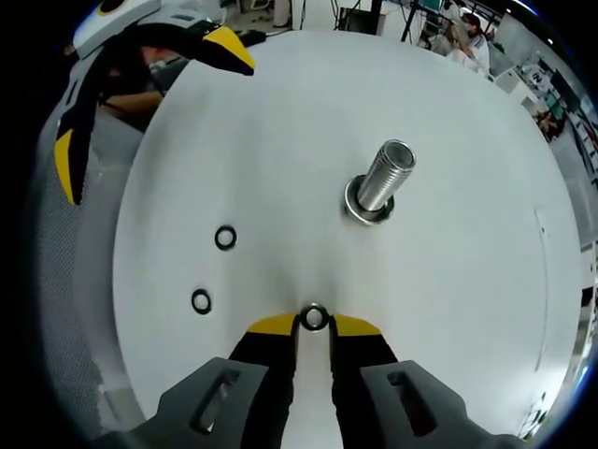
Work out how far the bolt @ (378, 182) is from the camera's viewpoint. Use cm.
Roughly 9.8 cm.
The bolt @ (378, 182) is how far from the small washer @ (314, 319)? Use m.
Roughly 0.093 m.
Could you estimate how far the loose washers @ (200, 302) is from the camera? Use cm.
Roughly 12.3 cm.
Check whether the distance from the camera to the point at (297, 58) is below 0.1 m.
No.
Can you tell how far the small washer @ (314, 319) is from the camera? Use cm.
Roughly 12.1 cm.
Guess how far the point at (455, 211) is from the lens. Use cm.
Roughly 14.3 cm.
